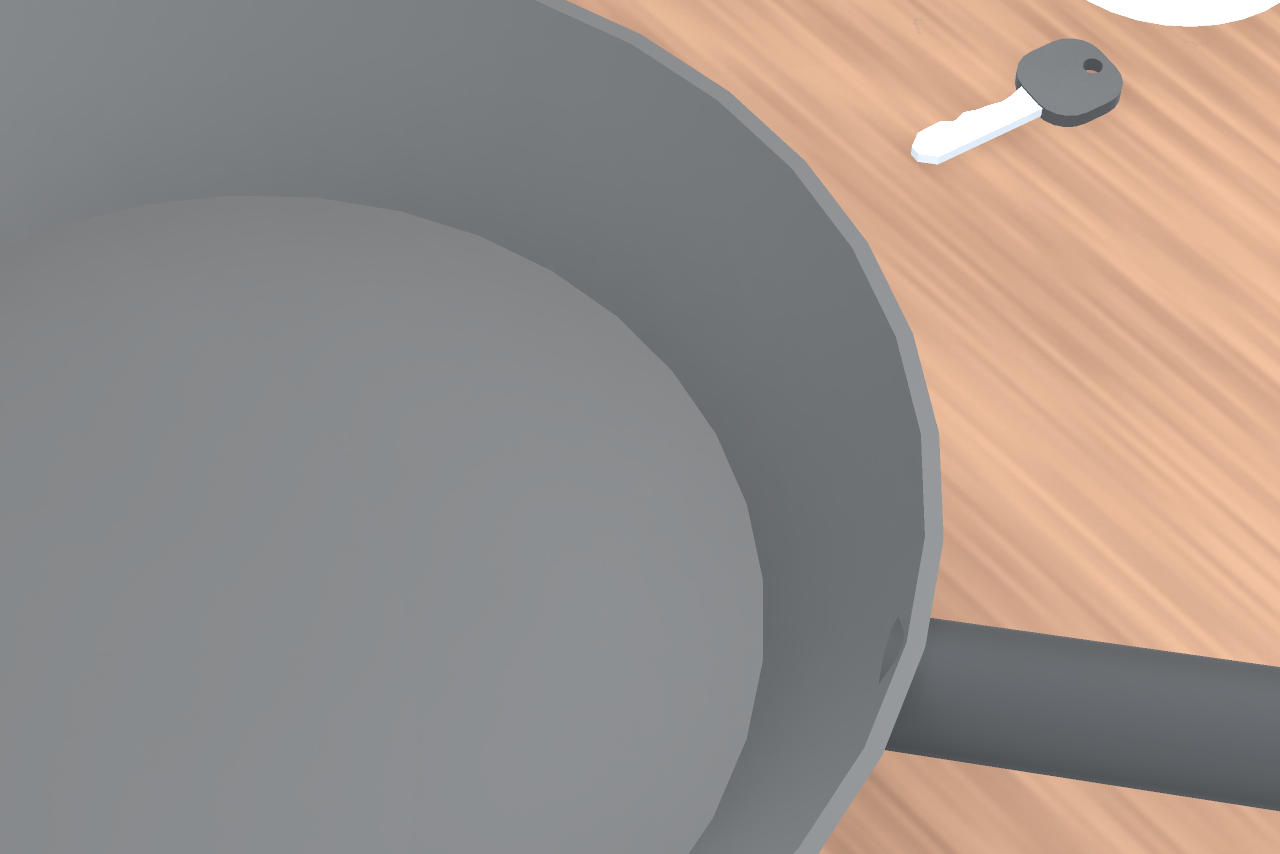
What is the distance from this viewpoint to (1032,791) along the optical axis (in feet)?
1.706

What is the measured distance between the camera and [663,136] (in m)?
0.559

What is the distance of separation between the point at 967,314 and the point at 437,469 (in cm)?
10.5

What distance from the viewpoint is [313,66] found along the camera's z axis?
1.902 ft

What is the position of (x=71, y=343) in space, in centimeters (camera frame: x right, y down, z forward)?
(-10.4, -1.5, 56.8)

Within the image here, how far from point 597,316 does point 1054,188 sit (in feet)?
0.312

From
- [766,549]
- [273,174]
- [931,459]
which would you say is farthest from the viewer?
[273,174]

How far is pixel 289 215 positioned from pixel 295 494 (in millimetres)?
65

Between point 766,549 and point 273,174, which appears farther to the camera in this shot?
point 273,174

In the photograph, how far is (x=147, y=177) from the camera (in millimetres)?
586

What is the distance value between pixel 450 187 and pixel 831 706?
0.142 meters

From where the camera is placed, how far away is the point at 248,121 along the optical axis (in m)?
0.584

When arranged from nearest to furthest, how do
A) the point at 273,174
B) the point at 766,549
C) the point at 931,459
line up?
the point at 931,459 → the point at 766,549 → the point at 273,174

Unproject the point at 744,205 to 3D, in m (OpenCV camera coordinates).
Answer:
(0.019, -0.039, 0.550)

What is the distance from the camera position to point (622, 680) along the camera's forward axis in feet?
1.728

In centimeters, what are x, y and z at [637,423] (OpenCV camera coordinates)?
(0.0, -0.1, 55.9)

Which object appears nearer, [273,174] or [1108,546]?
[1108,546]

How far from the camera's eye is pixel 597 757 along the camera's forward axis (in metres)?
0.518

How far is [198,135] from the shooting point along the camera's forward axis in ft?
1.917

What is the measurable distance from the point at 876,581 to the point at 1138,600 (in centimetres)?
6.3

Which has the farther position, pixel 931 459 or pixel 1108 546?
pixel 1108 546

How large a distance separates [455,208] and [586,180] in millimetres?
29

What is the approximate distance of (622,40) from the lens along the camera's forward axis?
559mm
